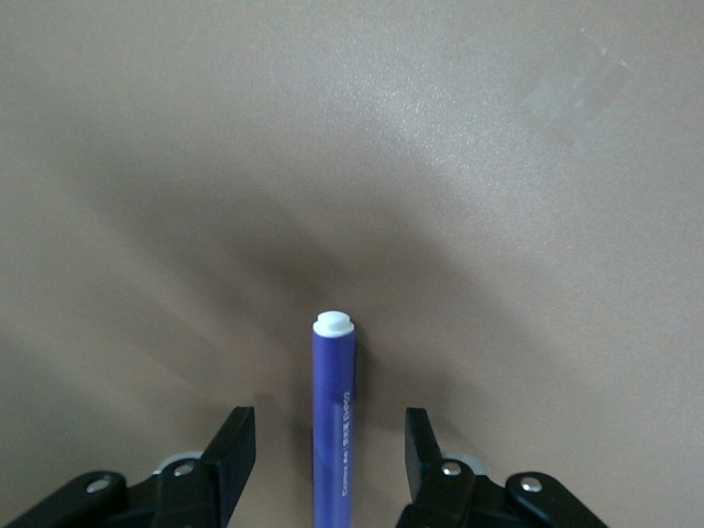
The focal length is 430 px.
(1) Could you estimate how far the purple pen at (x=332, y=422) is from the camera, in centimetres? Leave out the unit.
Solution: 15.7
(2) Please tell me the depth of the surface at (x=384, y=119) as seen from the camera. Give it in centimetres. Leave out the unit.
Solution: 14.2
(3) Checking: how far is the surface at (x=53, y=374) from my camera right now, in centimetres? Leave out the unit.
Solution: 17.2
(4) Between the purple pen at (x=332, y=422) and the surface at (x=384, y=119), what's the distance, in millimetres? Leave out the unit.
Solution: 109
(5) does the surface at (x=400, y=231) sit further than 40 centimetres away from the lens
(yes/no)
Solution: no
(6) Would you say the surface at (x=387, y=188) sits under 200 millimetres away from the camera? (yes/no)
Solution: yes
